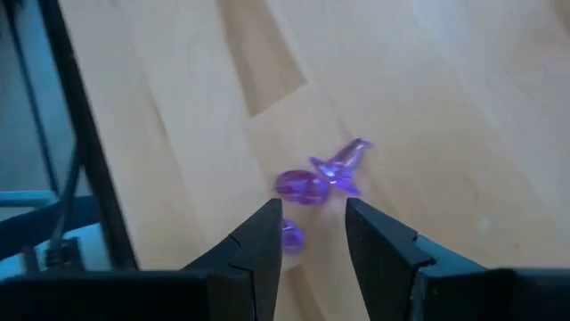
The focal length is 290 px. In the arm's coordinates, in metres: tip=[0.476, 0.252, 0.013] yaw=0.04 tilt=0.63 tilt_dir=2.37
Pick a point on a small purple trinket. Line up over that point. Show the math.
Small purple trinket: at (294, 239)
Spot straight below the gripper: (329, 207)
Offset right in the picture ≈ -0.016 m
Offset up in the picture ≈ -0.014 m
Picture right, in the arm's axes = (cos(yaw), sin(yaw)) = (cos(0.04), sin(0.04)) = (0.999, 0.040)
Picture up, in the arm's axes = (-sin(yaw), cos(yaw)) = (-0.040, 0.999)
Move = offset right × picture right + offset up × picture up = -0.016 × (0.999, 0.040) + (-0.014) × (-0.040, 0.999) = (-0.015, -0.015) m
Target = tip + move = (0.476, 0.252) + (-0.015, -0.015) = (0.461, 0.237) m
Distance to move = √((-0.015)² + (-0.015)²) = 0.021 m
Lined up before moving (within 0.02 m)? 0.021 ≥ 0.02, so no
